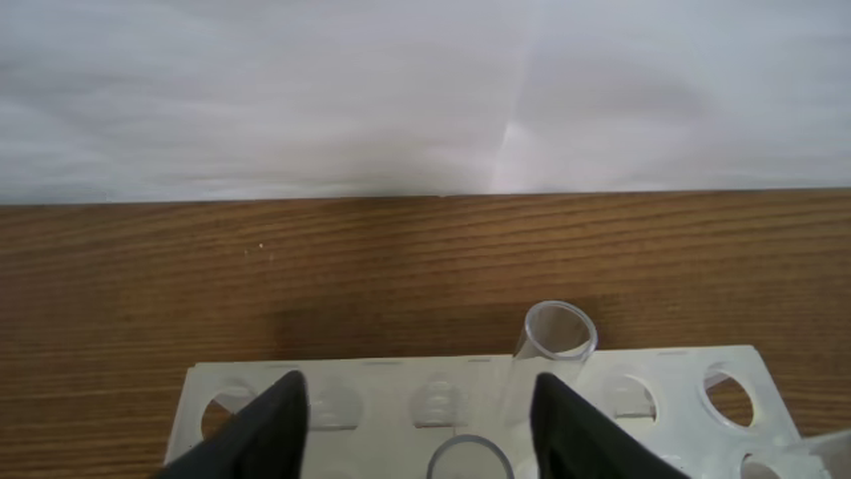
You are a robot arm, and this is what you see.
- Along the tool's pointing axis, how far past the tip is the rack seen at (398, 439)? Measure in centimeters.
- 1.3 cm.
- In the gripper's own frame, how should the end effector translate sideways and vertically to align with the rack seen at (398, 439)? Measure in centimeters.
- Left by 0.6 cm / down by 3.0 cm.
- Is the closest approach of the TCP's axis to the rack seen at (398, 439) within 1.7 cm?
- No.
